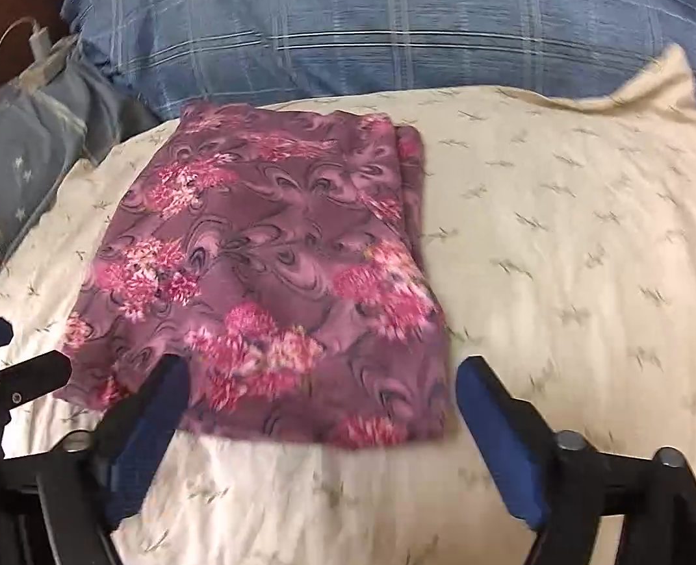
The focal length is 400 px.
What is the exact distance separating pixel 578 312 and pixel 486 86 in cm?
30.1

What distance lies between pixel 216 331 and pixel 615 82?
470mm

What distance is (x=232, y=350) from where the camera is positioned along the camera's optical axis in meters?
0.203

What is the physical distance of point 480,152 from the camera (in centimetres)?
31.2

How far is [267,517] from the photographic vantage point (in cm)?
17.0

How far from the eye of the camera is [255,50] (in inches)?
17.59

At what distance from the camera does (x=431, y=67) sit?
0.407 metres

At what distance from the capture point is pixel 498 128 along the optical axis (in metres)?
0.333

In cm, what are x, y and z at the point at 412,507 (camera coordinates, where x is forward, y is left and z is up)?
(16.6, -3.2, -10.6)

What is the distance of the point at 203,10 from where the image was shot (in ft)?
1.417

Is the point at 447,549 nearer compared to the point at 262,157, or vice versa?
the point at 447,549

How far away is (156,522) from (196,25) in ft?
1.877

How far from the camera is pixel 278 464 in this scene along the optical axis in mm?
186

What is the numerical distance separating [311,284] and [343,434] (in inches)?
3.23

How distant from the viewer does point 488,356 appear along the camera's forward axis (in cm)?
20.4

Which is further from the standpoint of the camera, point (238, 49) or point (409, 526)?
point (238, 49)

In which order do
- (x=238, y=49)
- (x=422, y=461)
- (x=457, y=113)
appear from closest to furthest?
(x=422, y=461) < (x=457, y=113) < (x=238, y=49)

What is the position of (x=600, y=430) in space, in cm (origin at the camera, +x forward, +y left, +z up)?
(16.6, -13.0, -7.8)

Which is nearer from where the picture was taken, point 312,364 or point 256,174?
point 312,364

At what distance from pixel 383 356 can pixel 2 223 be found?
46.4 centimetres

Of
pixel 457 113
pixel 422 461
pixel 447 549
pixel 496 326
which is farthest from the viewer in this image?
pixel 457 113

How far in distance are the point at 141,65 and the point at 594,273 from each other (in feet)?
2.076

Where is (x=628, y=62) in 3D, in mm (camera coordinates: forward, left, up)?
(318, -326, 236)
